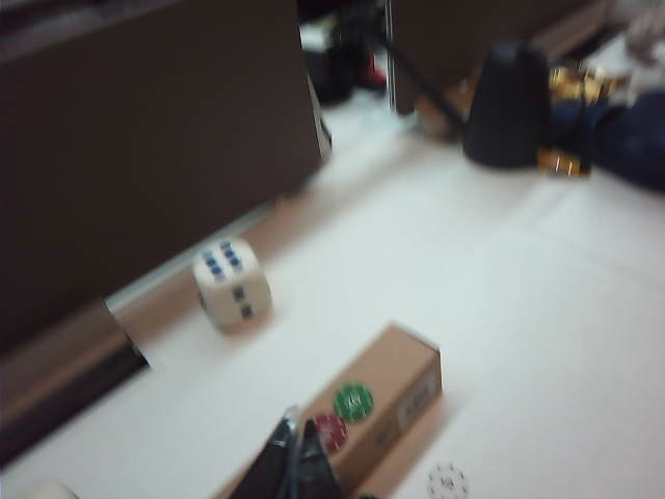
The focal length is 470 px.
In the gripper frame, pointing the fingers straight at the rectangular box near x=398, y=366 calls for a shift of 6.4 cm to the right and 25.4 cm down.
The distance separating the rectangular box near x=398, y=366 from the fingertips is 39.6 cm.
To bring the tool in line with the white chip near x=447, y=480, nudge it right.
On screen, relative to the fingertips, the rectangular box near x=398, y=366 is higher.
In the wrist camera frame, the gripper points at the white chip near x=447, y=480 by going down.
